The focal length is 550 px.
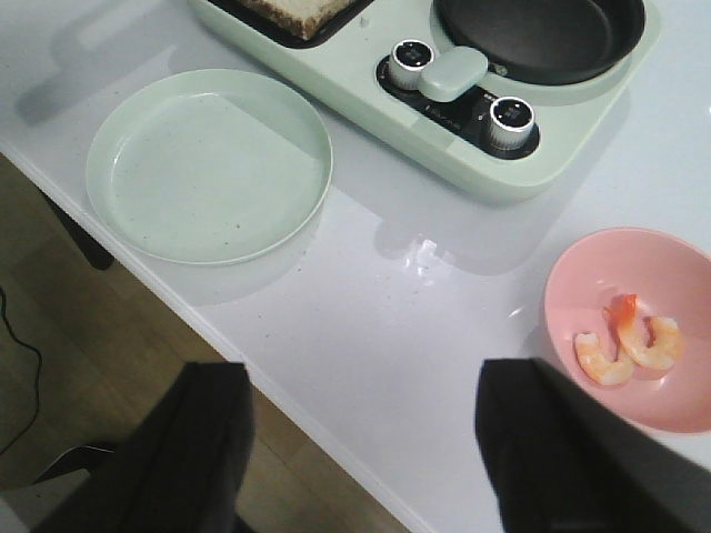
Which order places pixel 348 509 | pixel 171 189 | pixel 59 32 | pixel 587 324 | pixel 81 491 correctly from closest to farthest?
pixel 81 491, pixel 587 324, pixel 171 189, pixel 59 32, pixel 348 509

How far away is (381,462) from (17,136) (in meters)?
0.385

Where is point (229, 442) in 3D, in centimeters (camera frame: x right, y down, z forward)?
(-2.1, 3.2, 9.4)

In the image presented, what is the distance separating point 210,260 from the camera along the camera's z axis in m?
0.397

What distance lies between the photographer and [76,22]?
511mm

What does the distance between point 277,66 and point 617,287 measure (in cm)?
30.9

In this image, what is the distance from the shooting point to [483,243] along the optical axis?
423 millimetres

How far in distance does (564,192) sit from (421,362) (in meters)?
0.190

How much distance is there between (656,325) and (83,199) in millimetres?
427

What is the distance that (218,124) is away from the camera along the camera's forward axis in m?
0.456

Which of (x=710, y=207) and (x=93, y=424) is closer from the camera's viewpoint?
(x=710, y=207)

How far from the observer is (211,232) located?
0.408 m

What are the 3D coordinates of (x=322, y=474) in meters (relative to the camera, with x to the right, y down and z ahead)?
(-0.057, 0.430, 1.068)

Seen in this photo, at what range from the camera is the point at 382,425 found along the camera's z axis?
357mm

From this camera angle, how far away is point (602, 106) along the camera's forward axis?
413mm

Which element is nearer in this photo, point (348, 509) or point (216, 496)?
point (216, 496)

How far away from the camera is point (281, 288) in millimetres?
396

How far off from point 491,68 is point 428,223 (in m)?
0.127

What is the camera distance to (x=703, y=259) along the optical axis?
0.357m

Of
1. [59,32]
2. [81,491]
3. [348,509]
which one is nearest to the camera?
[81,491]

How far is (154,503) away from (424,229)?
1.195 ft

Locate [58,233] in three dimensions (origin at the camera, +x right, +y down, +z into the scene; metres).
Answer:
(-0.686, -0.046, 1.288)

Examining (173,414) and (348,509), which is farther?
(348,509)
